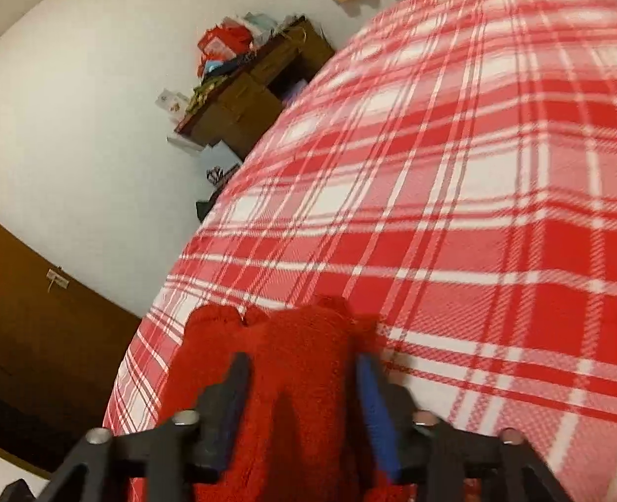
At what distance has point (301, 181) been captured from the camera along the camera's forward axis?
0.37 meters

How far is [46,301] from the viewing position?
4.088 feet

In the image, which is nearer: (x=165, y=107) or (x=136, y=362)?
(x=136, y=362)

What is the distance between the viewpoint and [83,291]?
1.43 m

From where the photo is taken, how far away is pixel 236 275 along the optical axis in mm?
346

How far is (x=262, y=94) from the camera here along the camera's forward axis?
163.6cm

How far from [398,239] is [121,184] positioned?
1972 millimetres

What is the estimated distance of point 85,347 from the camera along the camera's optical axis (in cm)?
139.5

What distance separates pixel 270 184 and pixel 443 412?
0.37 metres

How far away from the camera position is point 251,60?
157.1 centimetres

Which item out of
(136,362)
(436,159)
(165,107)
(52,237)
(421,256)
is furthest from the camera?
(165,107)

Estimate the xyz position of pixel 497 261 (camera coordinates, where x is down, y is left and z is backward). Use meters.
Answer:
(0.003, -0.107, -0.147)

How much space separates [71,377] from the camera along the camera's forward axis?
1298 millimetres

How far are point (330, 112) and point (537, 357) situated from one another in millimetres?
439

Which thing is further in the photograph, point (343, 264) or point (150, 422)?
point (150, 422)

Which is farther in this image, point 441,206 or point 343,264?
point 343,264

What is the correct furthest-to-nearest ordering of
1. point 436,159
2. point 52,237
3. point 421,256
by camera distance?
point 52,237, point 436,159, point 421,256

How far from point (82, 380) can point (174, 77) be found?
2.13 metres

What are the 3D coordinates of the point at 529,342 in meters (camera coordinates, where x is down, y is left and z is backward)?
(0.040, -0.104, -0.109)

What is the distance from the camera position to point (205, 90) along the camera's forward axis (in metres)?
1.48

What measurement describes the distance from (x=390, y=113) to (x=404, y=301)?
9.76 inches

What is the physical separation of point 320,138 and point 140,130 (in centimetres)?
183.5

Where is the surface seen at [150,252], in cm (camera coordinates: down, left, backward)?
(-0.8, 104.6, -181.5)
